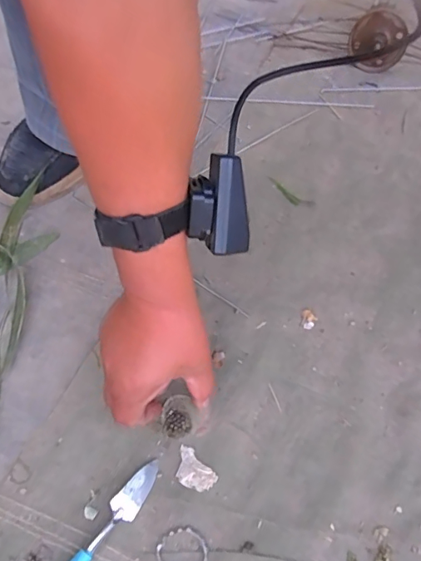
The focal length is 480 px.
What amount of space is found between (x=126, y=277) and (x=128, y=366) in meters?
0.07

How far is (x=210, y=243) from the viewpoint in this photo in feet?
1.15

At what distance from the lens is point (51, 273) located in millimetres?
535

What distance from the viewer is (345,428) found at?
44.4cm

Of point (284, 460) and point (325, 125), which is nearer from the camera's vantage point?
point (284, 460)

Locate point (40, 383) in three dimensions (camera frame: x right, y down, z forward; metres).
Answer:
(-0.165, 0.100, 0.461)

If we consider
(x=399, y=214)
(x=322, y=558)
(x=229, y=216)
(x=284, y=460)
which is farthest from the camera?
(x=399, y=214)

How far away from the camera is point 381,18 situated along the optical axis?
0.77 metres

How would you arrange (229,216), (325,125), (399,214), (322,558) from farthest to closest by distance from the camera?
(325,125), (399,214), (322,558), (229,216)

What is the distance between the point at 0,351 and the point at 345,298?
0.36 metres

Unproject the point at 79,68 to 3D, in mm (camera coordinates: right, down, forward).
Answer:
(-69, -111, 261)

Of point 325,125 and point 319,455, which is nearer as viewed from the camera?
point 319,455

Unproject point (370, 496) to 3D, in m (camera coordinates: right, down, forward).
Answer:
(0.138, 0.186, 0.406)

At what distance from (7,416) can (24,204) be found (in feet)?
0.82

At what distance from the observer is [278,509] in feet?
1.30

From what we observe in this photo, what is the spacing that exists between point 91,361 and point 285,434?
0.664 feet

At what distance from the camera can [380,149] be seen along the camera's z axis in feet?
2.23

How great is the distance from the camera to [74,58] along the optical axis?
0.26 metres

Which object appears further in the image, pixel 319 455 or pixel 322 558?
pixel 319 455

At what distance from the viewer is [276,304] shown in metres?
0.53

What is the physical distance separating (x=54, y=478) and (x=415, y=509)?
12.22 inches

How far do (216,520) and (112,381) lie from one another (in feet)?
0.48

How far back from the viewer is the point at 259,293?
1.752ft
